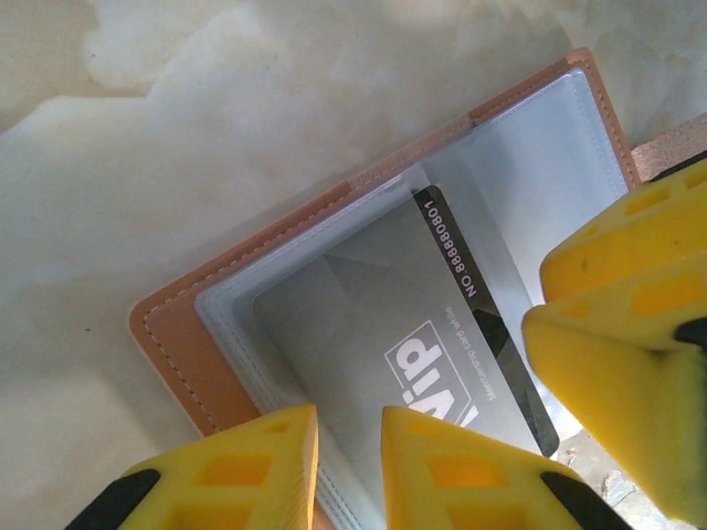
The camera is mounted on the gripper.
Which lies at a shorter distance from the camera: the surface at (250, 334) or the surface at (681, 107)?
the surface at (250, 334)
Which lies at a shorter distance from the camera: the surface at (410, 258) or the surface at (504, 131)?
the surface at (410, 258)
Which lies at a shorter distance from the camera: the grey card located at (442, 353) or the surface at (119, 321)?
the surface at (119, 321)
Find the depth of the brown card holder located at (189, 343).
0.092 meters
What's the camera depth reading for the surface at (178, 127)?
0.093 meters
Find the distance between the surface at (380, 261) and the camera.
0.102 meters
